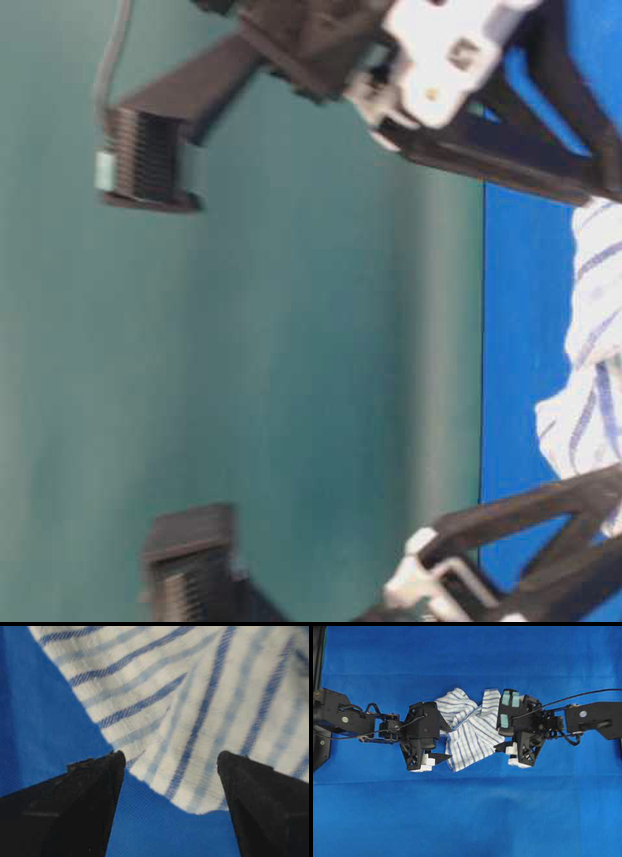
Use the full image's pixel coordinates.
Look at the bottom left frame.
How far into the scene is the towel at pixel (226, 693), counting from the camera? A rough figure will do. Don't use digits.
two hundred fifteen millimetres
dist the towel at pixel (226, 693) to the spot at pixel (201, 807)? A rough figure will do. Don't use digits.
sixty millimetres
Depth of the spot at pixel (203, 741) from the viewer? A rough figure will do. Don't use digits.
two hundred fifteen millimetres
How much distance separates the camera from the spot at pixel (172, 804)? A rough figure will do. Don't use digits.
two hundred eighteen millimetres
Estimate the distance between the camera and the spot at pixel (129, 843). A rough figure will do. Don't use digits.
two hundred eighteen millimetres
How far away from the viewer does the spot at pixel (155, 639) sit? A rough figure will do. Don't use digits.
two hundred twenty millimetres
Would you say the spot at pixel (246, 699) lies more than 400 millimetres from where the camera is? True or false?
false
